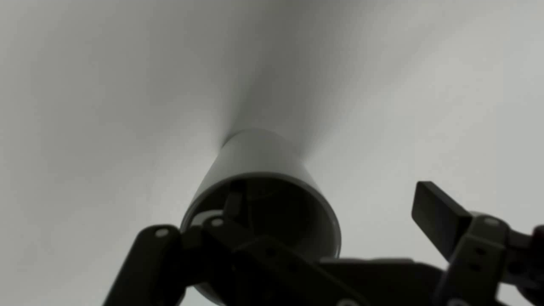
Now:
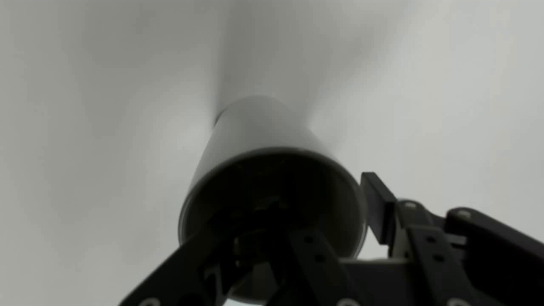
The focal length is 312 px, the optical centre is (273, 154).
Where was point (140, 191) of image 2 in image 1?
hidden
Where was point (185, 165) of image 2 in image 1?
hidden
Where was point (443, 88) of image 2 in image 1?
hidden
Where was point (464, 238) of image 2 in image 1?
on the gripper
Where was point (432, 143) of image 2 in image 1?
hidden
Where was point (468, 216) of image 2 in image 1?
on the gripper
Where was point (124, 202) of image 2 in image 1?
hidden
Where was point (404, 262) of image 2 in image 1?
on the gripper
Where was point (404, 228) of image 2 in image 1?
on the gripper
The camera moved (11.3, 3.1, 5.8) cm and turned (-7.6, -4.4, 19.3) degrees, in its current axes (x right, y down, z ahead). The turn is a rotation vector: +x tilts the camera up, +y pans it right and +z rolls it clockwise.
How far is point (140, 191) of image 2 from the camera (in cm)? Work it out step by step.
Match in image 1: hidden, so can't triangulate
Estimated depth ≈ 26.3 cm
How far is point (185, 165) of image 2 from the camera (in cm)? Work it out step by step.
Match in image 1: hidden, so can't triangulate
Estimated depth ≈ 25.7 cm
